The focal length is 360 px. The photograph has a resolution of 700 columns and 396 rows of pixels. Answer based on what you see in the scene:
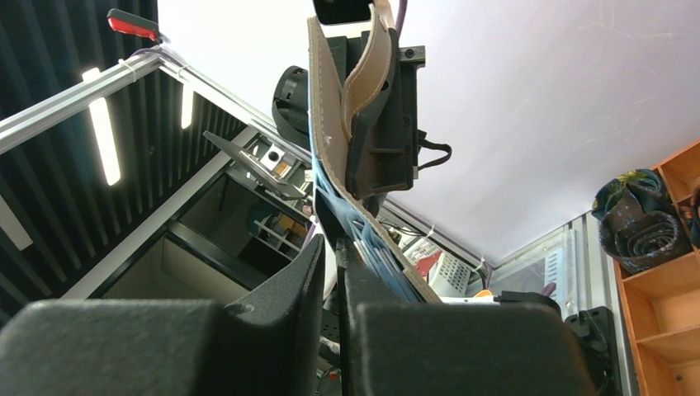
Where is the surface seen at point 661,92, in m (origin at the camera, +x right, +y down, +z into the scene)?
(0.428, -0.140, 0.478)

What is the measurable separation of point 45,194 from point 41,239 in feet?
1.475

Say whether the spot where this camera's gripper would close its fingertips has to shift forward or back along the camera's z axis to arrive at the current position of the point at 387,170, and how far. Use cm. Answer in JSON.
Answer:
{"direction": "forward", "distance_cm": 7.8}

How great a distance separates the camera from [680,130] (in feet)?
1.633

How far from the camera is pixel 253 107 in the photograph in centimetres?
79.9

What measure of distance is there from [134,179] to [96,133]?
3.058ft

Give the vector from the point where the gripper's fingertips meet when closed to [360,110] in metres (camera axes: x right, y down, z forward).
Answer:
(0.013, -0.066, 0.042)

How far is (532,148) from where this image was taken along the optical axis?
604 millimetres

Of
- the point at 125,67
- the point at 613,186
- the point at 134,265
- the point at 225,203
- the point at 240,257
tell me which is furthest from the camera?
the point at 225,203

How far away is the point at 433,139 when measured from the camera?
2.204 feet

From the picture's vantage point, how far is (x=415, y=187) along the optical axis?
772 mm

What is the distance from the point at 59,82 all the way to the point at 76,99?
1977 millimetres

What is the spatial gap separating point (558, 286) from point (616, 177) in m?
0.201

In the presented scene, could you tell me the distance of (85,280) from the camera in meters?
3.414

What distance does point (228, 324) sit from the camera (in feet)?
0.125

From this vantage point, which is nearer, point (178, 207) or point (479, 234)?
point (479, 234)

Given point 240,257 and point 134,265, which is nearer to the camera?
point 134,265

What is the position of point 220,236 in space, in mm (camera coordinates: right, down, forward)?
(-1578, 507, 4446)

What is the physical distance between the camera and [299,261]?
0.110 m

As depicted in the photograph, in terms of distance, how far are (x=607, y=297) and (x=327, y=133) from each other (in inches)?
21.42

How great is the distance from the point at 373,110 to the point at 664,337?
1.303ft

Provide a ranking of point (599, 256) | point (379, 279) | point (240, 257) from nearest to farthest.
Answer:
1. point (379, 279)
2. point (599, 256)
3. point (240, 257)

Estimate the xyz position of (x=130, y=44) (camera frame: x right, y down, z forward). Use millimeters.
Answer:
(-1501, -1056, 2447)

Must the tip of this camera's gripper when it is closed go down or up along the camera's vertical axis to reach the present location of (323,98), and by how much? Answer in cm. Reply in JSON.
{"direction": "up", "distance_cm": 6.2}

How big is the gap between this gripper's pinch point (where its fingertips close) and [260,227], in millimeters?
4733

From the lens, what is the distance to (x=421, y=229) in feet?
2.683
